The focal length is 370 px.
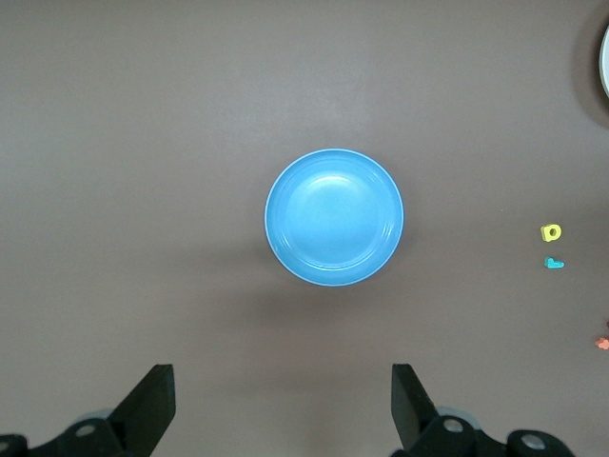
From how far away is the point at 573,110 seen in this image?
0.52 m

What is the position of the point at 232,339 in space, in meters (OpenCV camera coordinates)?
(-0.118, 0.168, 0.579)

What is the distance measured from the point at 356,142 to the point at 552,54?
29.7 centimetres

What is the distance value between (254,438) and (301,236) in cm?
35.1

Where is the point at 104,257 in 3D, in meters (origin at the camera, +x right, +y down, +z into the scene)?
(-0.308, 0.038, 0.555)

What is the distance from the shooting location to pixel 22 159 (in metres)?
0.53

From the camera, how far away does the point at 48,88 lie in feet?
1.68

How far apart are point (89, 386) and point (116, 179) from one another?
1.110 feet

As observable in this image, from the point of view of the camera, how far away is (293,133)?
0.53 meters

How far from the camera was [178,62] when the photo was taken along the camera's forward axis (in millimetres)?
509

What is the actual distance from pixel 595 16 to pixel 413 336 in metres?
0.52

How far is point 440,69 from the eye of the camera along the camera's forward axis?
51.3 cm

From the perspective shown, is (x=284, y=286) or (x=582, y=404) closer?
(x=284, y=286)

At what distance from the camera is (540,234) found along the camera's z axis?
55.5 centimetres

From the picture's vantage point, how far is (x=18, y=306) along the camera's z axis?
567mm

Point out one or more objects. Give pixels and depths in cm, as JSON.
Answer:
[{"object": "blue plate", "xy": [333, 217], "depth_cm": 54.4}]

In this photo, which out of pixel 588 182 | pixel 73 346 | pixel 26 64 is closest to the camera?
pixel 26 64
